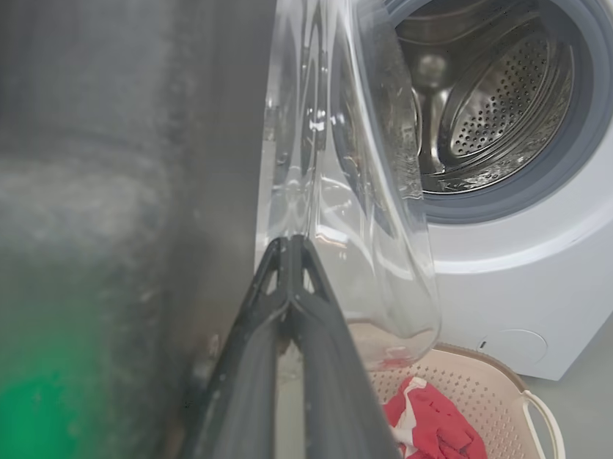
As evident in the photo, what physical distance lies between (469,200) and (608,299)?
268 mm

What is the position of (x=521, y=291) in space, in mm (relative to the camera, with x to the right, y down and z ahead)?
(338, 98, 568)

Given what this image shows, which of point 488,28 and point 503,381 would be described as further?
point 488,28

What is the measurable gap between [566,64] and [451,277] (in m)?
0.329

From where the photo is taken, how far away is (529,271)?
21.42 inches

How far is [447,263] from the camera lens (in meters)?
0.578

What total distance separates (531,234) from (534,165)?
0.101 meters

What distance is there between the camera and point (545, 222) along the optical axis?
1.705 ft

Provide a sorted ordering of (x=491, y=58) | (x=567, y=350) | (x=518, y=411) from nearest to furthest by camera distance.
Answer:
(x=518, y=411), (x=567, y=350), (x=491, y=58)

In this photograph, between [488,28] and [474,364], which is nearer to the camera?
[474,364]

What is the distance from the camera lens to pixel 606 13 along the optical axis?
14.95 inches

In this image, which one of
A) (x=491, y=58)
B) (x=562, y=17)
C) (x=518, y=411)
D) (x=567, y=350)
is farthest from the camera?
(x=491, y=58)

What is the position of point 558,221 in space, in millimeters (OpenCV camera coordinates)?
(360, -12, 514)

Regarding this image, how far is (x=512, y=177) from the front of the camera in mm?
529

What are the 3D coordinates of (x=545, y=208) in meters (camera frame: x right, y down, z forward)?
(0.339, -0.030, 0.509)

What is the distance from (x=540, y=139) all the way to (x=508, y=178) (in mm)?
68

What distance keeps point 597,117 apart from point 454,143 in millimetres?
417

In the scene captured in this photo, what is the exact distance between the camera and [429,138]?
2.788 ft

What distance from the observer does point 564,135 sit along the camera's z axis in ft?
1.564

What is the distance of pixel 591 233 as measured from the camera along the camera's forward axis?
0.495 meters

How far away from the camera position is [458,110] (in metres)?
0.809

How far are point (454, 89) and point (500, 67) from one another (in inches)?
3.77

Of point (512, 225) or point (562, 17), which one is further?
point (512, 225)
